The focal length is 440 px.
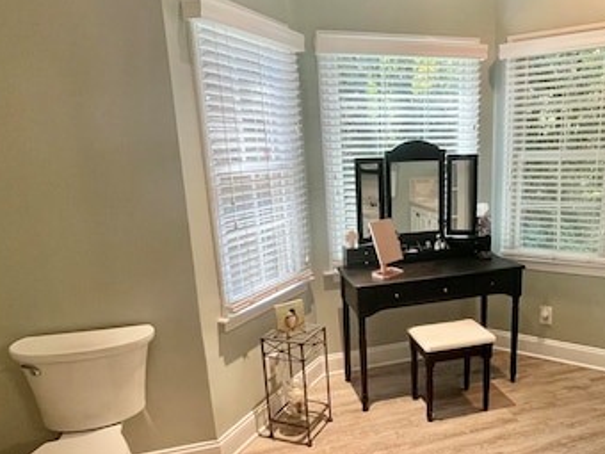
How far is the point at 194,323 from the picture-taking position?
6.86 ft

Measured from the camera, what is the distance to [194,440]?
217cm

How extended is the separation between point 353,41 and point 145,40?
1.20 m

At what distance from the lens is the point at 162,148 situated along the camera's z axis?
78.3 inches

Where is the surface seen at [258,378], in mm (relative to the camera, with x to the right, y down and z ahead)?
(-212, 847, 2465)

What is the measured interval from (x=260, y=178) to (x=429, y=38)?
4.61 feet

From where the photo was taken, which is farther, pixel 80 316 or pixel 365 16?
pixel 365 16

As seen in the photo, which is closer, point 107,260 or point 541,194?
point 107,260

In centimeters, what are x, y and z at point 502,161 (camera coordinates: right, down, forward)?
(140, -45, 288)

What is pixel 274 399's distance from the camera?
100.0 inches

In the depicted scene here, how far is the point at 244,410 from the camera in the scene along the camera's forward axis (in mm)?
2366

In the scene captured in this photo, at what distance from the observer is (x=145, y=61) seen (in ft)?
6.42

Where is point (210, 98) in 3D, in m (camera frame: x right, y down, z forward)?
(-0.37, -0.55, 2.13)

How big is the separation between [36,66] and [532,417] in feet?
9.22

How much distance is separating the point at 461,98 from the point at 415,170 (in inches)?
23.2

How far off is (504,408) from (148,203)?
2158 mm

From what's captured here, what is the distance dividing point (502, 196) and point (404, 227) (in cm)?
76

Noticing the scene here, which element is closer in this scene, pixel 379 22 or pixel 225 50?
pixel 225 50

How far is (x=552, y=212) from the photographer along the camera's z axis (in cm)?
267

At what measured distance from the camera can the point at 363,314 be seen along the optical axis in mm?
2399

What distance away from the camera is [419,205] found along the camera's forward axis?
2800 millimetres
